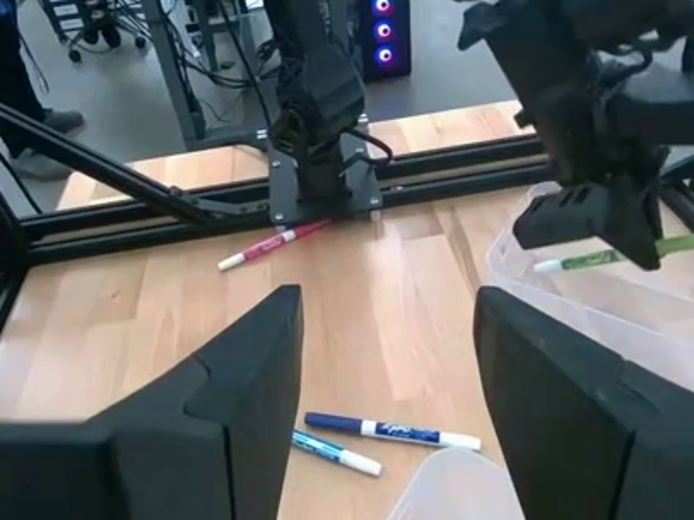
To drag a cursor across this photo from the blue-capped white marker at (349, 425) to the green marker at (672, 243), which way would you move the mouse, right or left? right
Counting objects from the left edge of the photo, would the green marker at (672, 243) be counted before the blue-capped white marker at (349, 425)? no
